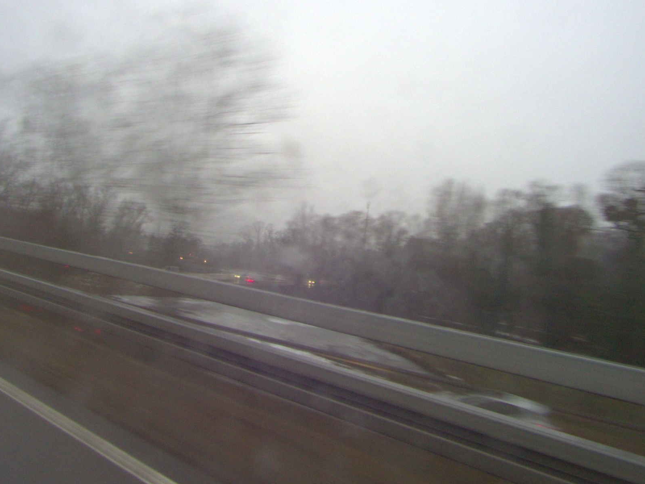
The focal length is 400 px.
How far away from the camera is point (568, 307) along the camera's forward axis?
38.1 m

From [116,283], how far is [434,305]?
61.9 metres

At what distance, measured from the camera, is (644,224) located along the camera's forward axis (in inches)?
1466

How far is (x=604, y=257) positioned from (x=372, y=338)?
2764 cm

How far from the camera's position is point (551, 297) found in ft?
142

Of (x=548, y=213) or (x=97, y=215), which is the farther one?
(x=548, y=213)

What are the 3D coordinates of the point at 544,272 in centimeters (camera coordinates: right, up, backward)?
(2359, -316, -4367)

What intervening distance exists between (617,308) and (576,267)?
32.7 feet

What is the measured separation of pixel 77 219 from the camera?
12121mm

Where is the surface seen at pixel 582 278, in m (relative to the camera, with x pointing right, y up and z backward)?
(27.33, -3.79, -43.40)

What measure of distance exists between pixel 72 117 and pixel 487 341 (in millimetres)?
51693

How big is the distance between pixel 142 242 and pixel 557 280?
4468cm

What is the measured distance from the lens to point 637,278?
37165 millimetres

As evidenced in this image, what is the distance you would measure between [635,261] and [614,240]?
294 cm

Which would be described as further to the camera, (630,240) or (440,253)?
(440,253)

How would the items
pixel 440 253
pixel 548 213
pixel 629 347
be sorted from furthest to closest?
1. pixel 440 253
2. pixel 548 213
3. pixel 629 347

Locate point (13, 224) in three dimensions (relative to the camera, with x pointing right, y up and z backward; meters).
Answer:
(-11.87, 0.64, -14.70)

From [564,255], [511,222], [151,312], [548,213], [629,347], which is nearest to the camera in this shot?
[151,312]

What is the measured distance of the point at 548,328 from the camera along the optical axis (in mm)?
43063

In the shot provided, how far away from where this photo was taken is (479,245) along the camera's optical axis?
52.1m

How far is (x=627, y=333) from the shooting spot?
121ft

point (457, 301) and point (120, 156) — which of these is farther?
point (457, 301)

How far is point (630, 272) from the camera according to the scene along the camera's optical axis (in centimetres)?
3712
